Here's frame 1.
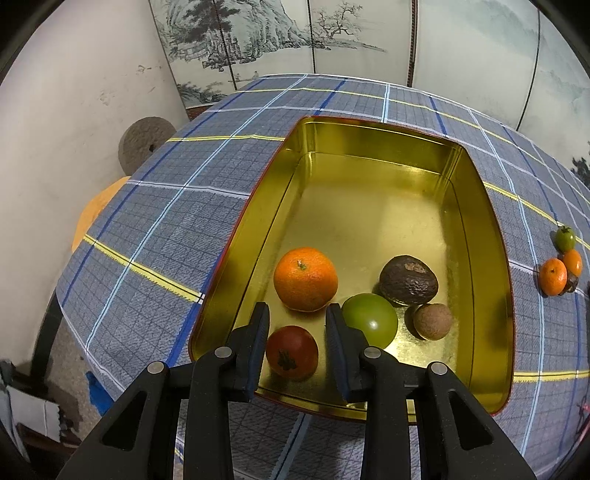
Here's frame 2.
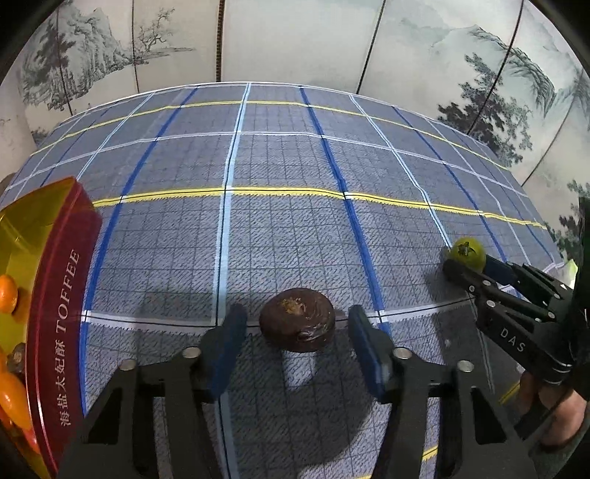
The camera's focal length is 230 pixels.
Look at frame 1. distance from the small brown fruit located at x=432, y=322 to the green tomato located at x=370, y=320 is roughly 0.043 m
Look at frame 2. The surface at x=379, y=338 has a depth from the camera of 0.084 m.
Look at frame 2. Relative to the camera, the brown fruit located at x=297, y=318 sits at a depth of 0.106 m.
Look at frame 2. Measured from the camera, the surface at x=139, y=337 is 0.107 m away.
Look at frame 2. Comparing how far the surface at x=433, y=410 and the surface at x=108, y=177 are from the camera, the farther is the surface at x=108, y=177.
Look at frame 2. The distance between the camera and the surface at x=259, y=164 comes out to 0.205 m.
